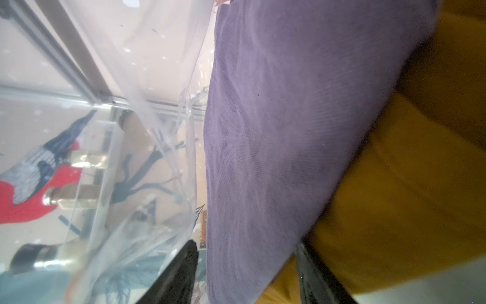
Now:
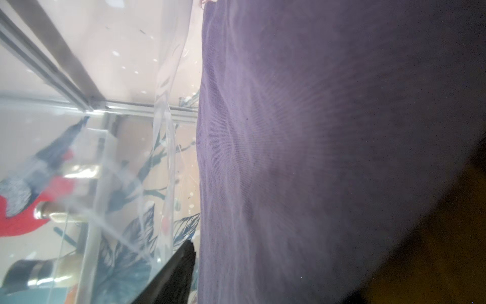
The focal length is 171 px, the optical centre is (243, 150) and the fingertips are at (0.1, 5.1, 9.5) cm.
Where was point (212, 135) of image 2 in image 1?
[221, 121]
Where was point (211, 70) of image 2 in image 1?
[223, 63]
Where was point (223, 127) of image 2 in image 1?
[233, 112]
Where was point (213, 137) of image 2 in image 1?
[222, 122]
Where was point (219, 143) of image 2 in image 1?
[228, 127]
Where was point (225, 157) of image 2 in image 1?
[233, 138]
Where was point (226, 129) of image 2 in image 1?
[236, 112]
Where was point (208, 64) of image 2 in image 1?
[221, 57]
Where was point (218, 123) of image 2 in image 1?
[228, 109]
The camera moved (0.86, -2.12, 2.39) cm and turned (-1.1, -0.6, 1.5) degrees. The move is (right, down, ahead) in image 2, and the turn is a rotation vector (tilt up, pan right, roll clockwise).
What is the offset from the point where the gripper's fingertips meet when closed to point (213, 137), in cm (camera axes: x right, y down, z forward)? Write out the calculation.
In image 1: (222, 122)
Lens distortion: small, but non-square pixels can throw off triangulation
Depth by eye ≈ 14.6 cm
Right of the camera = (x - centre x) · depth / focal length = (213 - 243) · 14.6 / 171 = -2.6 cm
Down from the camera = (y - centre y) · depth / focal length = (137 - 150) · 14.6 / 171 = -1.1 cm
Offset = (right, down, depth) - fingertips = (-2.6, -1.1, 14.6) - (0.1, 5.1, 9.5) = (-2.7, -6.2, 5.1) cm
Between the fingers? no
